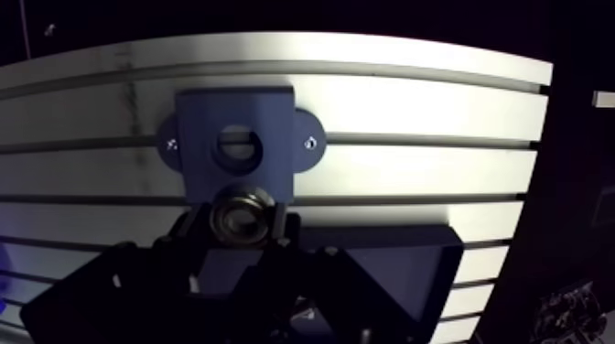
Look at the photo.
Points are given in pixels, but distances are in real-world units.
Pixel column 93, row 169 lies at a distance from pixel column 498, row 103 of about 12.8 inches.
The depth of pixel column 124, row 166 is 9.7 inches.
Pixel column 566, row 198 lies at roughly 55.6 inches from the camera.
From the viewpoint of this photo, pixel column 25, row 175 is 9.5 inches away.
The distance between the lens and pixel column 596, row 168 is 53.7 inches.
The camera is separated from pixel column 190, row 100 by 8.1 inches.
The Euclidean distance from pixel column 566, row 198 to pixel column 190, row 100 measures 73.0 inches.
